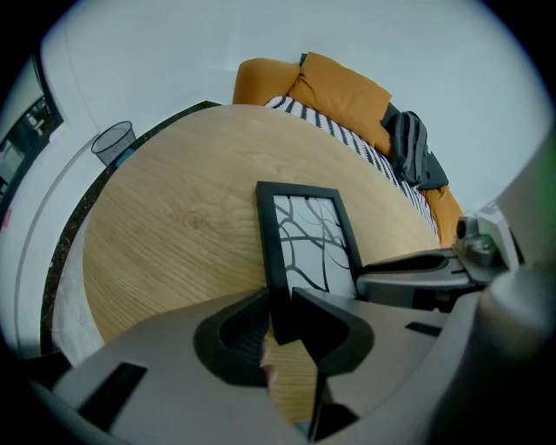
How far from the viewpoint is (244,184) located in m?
0.136

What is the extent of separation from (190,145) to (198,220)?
0.108 metres

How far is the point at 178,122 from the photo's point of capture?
14.3 centimetres

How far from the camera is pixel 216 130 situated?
0.157 m

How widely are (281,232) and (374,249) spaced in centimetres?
14.9

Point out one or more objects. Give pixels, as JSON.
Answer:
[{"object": "orange sofa", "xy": [347, 88]}, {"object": "clear bin", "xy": [114, 143]}]

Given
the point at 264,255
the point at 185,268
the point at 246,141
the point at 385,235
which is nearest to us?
the point at 185,268

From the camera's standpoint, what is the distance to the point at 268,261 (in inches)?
4.44

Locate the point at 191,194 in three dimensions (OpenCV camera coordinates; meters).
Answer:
(-0.085, -0.029, 0.113)

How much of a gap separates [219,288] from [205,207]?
0.239ft

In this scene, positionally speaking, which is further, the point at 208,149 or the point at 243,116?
the point at 243,116

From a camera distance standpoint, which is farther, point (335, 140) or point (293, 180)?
point (335, 140)

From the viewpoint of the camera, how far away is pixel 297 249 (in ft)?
0.399

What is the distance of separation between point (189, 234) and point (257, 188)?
0.079 metres

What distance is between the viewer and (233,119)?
178 mm

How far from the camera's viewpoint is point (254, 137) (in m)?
0.173

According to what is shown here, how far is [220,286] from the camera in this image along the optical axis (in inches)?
3.68

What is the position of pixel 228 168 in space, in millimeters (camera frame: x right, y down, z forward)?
(-58, -63, 138)
